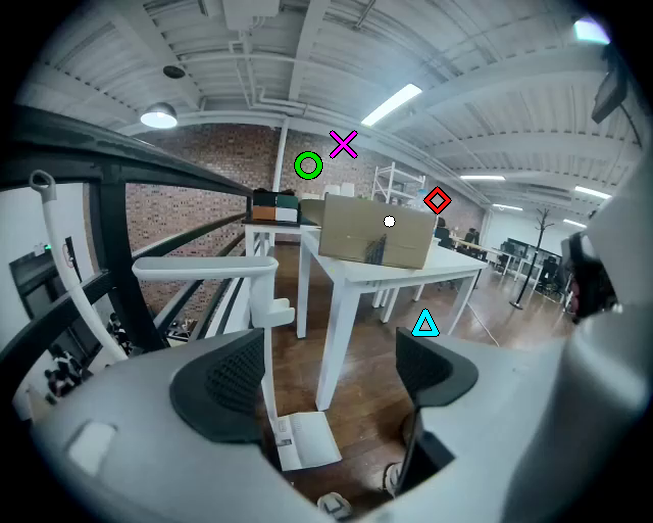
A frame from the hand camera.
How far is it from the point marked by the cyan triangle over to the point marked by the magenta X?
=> 355.0 cm
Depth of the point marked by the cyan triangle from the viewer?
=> 133.8 cm
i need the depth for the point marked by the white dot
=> 29.8 cm
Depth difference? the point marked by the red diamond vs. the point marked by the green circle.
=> 131.7 cm
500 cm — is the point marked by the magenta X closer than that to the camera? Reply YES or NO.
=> YES
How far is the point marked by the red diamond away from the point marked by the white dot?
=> 539.2 cm
